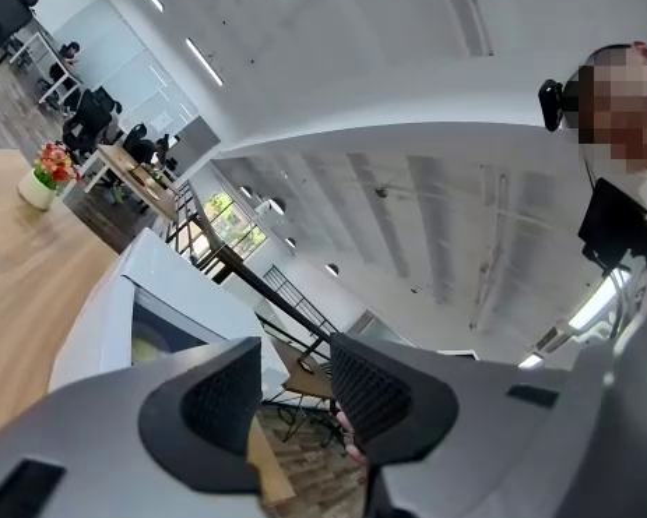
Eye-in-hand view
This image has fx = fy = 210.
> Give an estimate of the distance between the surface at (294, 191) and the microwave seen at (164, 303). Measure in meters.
5.78 meters
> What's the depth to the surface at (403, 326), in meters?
6.20 meters
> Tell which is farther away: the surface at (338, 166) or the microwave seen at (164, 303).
the surface at (338, 166)
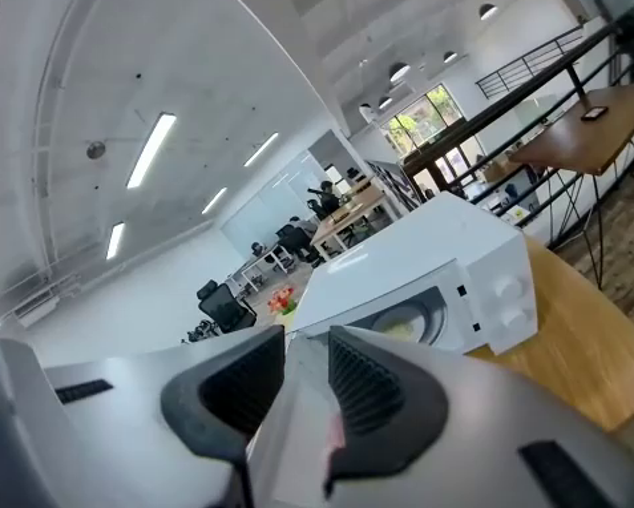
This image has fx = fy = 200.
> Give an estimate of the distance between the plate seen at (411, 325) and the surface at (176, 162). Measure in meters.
4.48 meters
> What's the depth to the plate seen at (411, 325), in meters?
0.45 meters
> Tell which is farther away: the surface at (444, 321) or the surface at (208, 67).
the surface at (208, 67)
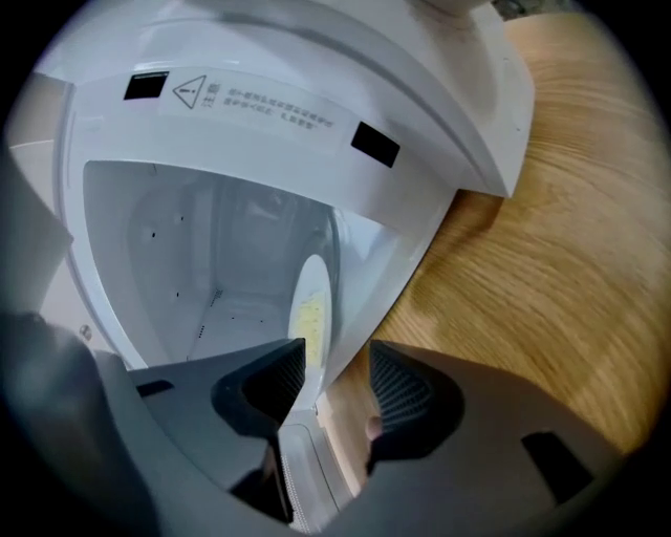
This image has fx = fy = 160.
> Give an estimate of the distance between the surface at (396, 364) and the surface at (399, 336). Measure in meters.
0.05 meters
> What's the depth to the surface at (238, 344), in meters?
0.25 meters
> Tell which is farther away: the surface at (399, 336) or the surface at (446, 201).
the surface at (399, 336)
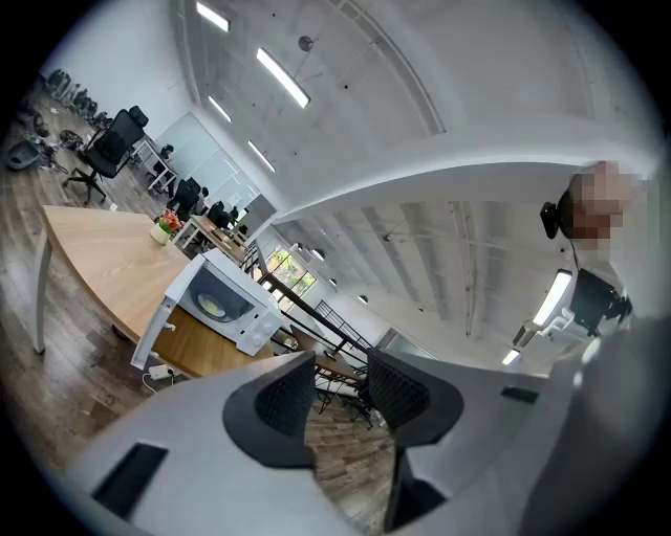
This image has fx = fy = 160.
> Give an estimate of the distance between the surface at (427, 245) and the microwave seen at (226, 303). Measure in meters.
3.50 meters
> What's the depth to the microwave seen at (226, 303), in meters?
0.73 meters
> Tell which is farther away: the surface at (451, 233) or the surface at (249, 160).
the surface at (249, 160)
